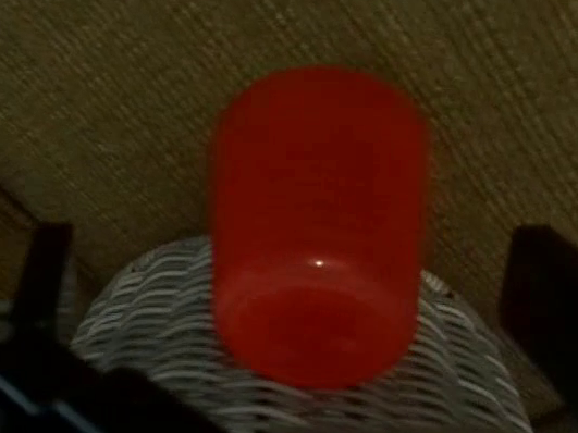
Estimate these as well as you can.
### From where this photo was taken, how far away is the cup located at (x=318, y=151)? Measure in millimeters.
About 249 mm.

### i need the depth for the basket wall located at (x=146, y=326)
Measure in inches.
The camera is 11.5 in from the basket wall located at (x=146, y=326).

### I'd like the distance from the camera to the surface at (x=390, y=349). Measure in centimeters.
The camera is 24.3 cm from the surface at (x=390, y=349).

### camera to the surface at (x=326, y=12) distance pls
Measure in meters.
Around 0.254 m.

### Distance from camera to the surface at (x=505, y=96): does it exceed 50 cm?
Nope

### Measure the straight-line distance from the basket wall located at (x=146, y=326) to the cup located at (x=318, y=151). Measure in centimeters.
Best guess: 9.7 cm.

